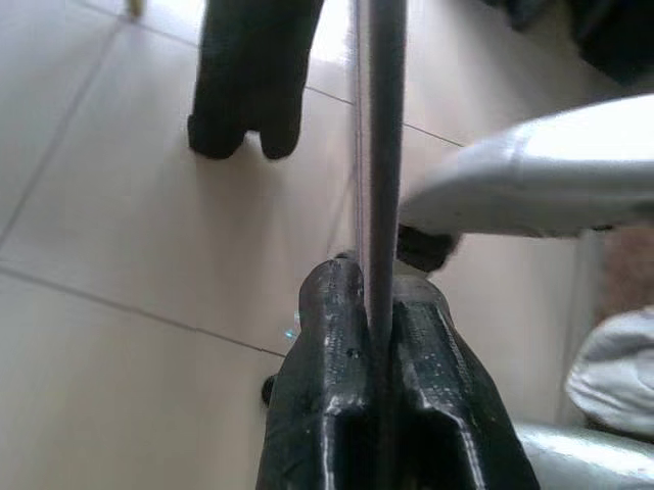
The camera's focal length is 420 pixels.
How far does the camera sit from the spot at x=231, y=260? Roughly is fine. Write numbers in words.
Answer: Eighty-four centimetres.
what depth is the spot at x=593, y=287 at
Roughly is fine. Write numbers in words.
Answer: Ninety-five centimetres.
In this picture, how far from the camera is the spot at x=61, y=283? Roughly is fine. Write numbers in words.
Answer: Seventy-six centimetres.
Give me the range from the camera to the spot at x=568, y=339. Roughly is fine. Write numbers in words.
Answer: Ninety-one centimetres.
